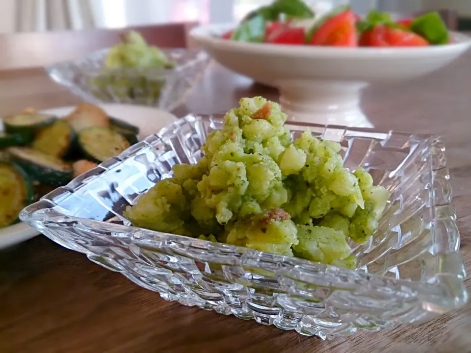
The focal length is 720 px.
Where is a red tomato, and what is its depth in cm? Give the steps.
Location: (391, 37)
Edge pixels: (361, 36), (428, 41)
Size in pixels = √((428 − 361)² + (41 − 36)²) = 67 px
Real size ≈ 4.9 cm
Distance = focal length × real size / size in pixels = 720 × 4.9 / 67 = 52.7 cm
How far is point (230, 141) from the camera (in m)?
0.312
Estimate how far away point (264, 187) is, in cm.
30.3
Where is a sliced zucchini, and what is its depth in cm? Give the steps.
Location: (42, 166)
Edge pixels: (7, 149), (71, 179)
Size in pixels = √((71 − 7)² + (179 − 149)²) = 71 px
Real size ≈ 3.8 cm
Distance = focal length × real size / size in pixels = 720 × 3.8 / 71 = 38.5 cm
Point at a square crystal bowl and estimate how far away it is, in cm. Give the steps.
Location: (271, 280)
Edge pixels: (20, 214), (459, 256)
Size in pixels = √((459 − 20)² + (256 − 214)²) = 441 px
Real size ≈ 18.7 cm
Distance = focal length × real size / size in pixels = 720 × 18.7 / 441 = 30.5 cm
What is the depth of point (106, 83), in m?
0.551
